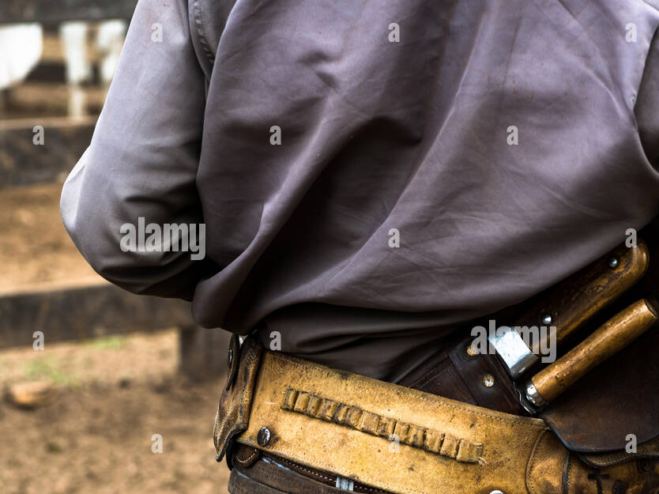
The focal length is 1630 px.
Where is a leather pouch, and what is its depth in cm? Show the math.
Position in the image: (236, 394)
Endpoints: (220, 461), (249, 336)
Apparent size = sqrt((249 - 220)**2 + (461 - 336)**2) = 128 px
Real size ~ 11.1 cm
Distance = focal length * real size / apparent size = 1630 * 11.1 / 128 = 141.4 cm
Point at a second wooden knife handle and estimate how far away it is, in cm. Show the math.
Position in the image: (595, 349)
Endpoints: (537, 392), (653, 307)
Apparent size = sqrt((653 - 537)**2 + (392 - 307)**2) = 144 px
Real size ~ 12.0 cm
Distance = focal length * real size / apparent size = 1630 * 12.0 / 144 = 135.8 cm
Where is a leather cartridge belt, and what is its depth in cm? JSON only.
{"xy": [424, 442], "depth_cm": 133.7}
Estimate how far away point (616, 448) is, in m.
1.374
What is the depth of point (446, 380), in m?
1.355
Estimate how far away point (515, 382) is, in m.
1.372
